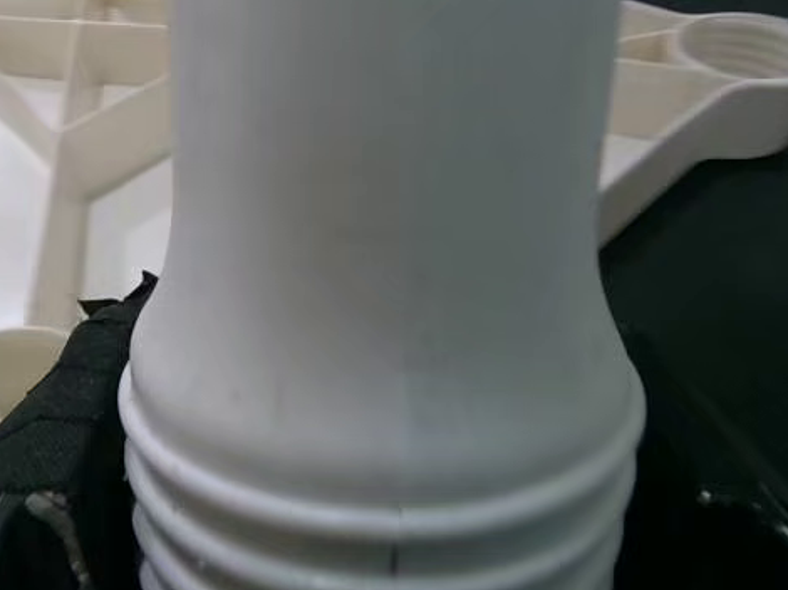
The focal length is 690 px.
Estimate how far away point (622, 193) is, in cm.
24.0
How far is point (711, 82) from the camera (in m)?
0.254
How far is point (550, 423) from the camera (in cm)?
5.7
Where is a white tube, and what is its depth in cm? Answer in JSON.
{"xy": [383, 398], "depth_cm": 5.4}
